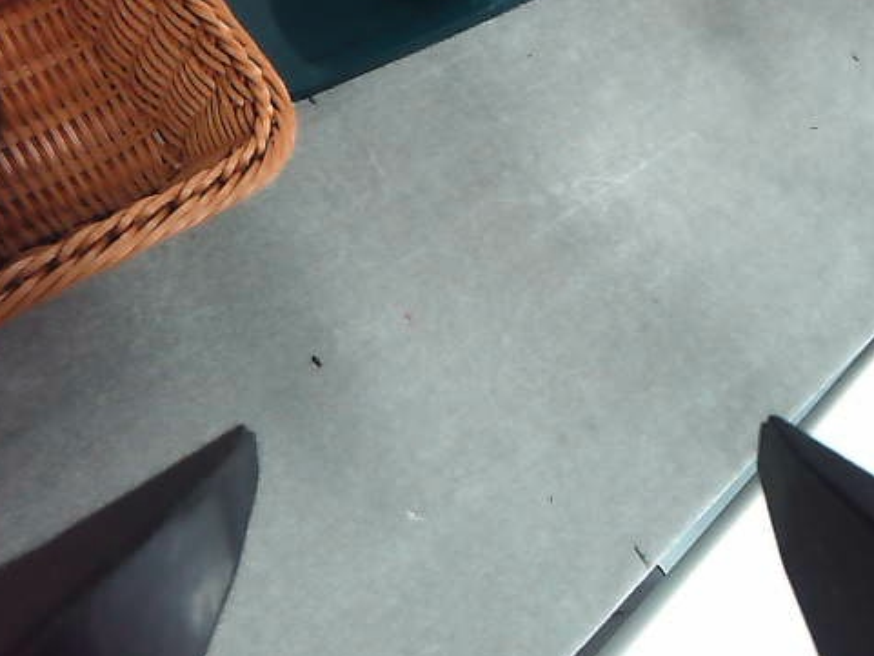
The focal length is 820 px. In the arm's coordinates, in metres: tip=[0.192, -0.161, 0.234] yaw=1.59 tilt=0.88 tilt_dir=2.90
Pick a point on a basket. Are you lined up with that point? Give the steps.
Basket: at (148, 117)
Going straight down, the gripper lands at: (338, 588)
Offset right in the image ≈ -0.097 m
Offset up in the image ≈ 0.173 m
Image right, in the arm's axes = (cos(yaw), sin(yaw)) = (cos(1.59), sin(1.59)) = (-0.019, 1.000)
Image up, in the arm's axes = (-sin(yaw), cos(yaw)) = (-1.000, -0.019)
Move = offset right × image right + offset up × image up = -0.097 × (-0.019, 1.000) + 0.173 × (-1.000, -0.019) = (-0.171, -0.100) m
Target = tip + move = (0.192, -0.161) + (-0.171, -0.100) = (0.021, -0.261) m
Distance to move = √((-0.171)² + (-0.100)²) = 0.198 m
Lined up (within 0.02 m)? 0.198 ≥ 0.02, so no
